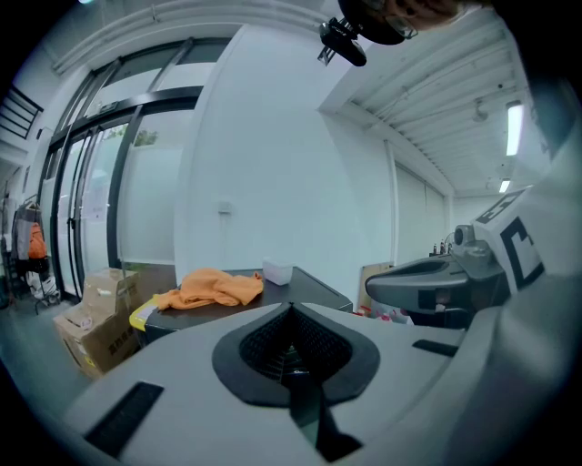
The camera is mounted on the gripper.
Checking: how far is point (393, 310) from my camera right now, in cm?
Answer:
100.4
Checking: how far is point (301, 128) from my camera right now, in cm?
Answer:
111.5
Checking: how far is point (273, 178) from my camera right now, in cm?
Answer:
105.5
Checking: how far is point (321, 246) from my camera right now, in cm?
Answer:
121.2
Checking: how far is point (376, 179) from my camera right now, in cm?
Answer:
144.9
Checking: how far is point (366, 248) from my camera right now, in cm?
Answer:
139.4
